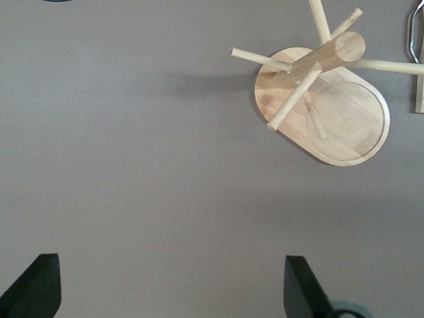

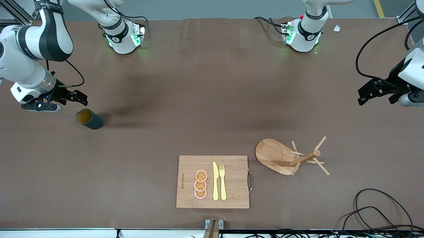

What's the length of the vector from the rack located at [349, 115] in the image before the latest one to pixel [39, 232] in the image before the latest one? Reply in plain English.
Measured point to point, the rack located at [349, 115] in the image before the latest one and pixel [39, 232] in the image before the latest one are 521 mm apart.

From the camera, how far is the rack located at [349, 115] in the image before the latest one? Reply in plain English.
The rack located at [349, 115] in the image before the latest one lies at roughly 587 mm from the camera.

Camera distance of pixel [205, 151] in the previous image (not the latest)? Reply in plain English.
The range from the camera to pixel [205, 151] in the previous image (not the latest) is 599 mm.

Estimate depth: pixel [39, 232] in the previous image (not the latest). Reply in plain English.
Along the camera's viewing axis, pixel [39, 232] in the previous image (not the latest) is 610 mm out.

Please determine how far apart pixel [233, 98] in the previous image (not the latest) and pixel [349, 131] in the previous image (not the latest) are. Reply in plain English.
The direct distance between pixel [233, 98] in the previous image (not the latest) and pixel [349, 131] in the previous image (not the latest) works out to 184 mm.

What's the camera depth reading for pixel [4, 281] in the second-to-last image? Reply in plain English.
The range from the camera to pixel [4, 281] in the second-to-last image is 618 mm.

